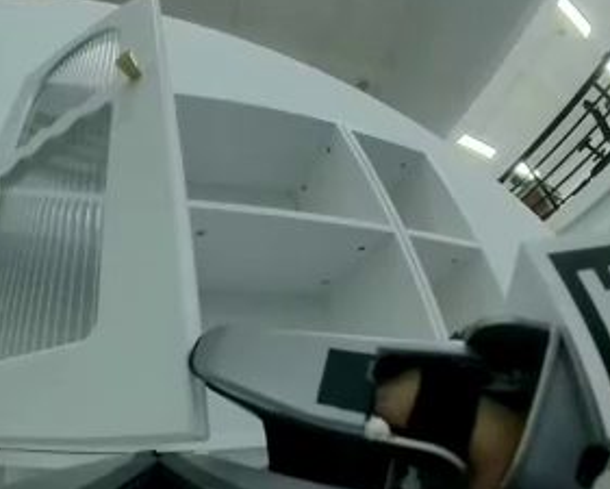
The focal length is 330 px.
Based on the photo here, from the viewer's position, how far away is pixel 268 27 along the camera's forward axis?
3817 millimetres

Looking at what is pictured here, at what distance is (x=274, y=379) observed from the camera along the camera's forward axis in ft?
0.37

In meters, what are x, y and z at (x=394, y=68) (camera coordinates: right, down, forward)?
(1.373, -2.424, 4.760)

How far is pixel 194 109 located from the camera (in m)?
0.65

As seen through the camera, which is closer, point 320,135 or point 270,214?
point 270,214

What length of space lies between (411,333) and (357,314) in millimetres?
139

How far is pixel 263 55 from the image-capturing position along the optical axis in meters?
1.64

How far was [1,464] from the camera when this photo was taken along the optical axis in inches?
6.61

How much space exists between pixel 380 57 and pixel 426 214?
4.42m

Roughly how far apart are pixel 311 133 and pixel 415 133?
3.923ft

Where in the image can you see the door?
[81,251]

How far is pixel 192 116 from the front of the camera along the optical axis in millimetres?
660

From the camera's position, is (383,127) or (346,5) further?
(346,5)

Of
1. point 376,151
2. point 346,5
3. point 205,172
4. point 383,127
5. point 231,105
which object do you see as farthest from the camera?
point 346,5

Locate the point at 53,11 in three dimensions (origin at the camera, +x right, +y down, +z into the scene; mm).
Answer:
(-1176, -1348, 1249)

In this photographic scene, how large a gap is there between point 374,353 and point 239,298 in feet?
1.93

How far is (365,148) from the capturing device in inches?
34.38

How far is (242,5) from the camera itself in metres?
3.51
